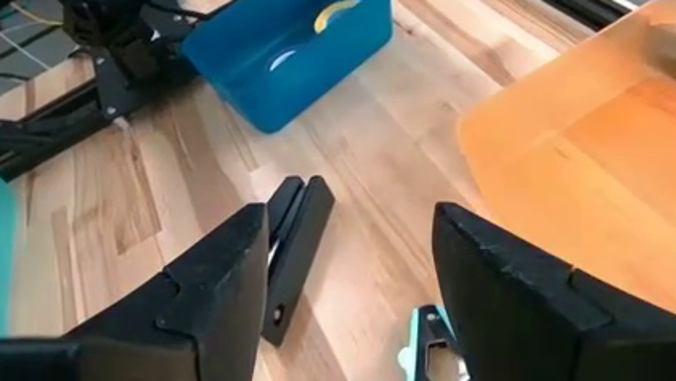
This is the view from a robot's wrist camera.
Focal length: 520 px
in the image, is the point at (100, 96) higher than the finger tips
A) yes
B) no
A
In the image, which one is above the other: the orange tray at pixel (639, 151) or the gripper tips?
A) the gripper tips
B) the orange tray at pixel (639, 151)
B
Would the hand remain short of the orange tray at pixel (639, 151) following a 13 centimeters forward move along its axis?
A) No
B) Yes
B
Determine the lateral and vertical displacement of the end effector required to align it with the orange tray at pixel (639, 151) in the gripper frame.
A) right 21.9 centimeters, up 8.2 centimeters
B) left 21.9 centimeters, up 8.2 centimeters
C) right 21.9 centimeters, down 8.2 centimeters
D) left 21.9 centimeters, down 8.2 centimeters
C
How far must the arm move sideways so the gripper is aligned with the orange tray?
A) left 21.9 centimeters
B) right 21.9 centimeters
B
